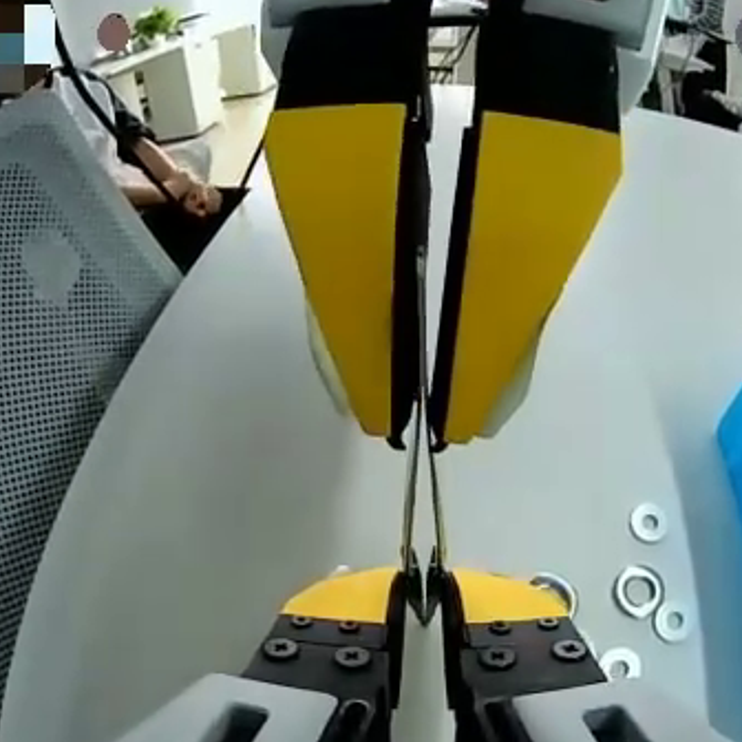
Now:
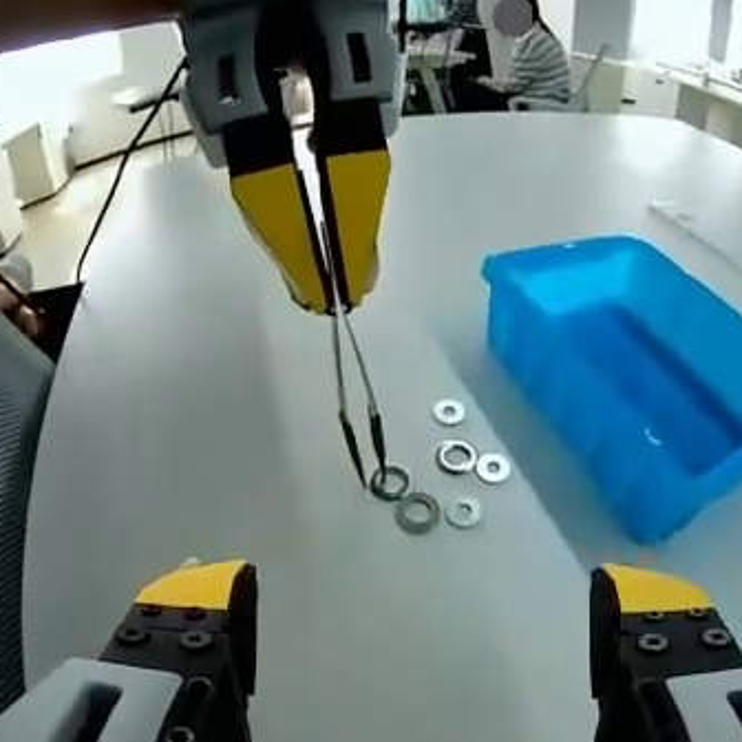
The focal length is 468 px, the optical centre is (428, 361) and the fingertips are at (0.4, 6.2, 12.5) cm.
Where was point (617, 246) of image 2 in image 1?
out of view
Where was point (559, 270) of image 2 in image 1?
out of view
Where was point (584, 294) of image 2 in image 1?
out of view
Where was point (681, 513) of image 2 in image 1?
out of view
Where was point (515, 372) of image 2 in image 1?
[741, 492]
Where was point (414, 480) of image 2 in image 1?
[577, 609]
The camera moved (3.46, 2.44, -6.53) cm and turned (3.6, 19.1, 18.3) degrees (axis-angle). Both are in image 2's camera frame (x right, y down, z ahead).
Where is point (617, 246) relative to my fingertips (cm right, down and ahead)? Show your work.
Same point in image 1: out of view, so can't triangulate
Estimated depth ≈ 27.9 cm
Right of the camera ≈ 12.2 cm
Down from the camera ≈ -7.5 cm
Offset = (right, down, depth) - fingertips = (12.2, -7.5, 27.9) - (0.4, 6.2, 12.5) = (11.8, -13.7, 15.4) cm
Would closing now pinch that exact spot? no
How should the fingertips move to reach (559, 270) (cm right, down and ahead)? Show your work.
Same point in image 1: out of view, so can't triangulate
Estimated depth ≈ 27.0 cm
Right of the camera ≈ 7.9 cm
Down from the camera ≈ -5.5 cm
Offset = (right, down, depth) - fingertips = (7.9, -5.5, 27.0) - (0.4, 6.2, 12.5) = (7.5, -11.7, 14.5) cm
Would closing now pinch that exact spot? no
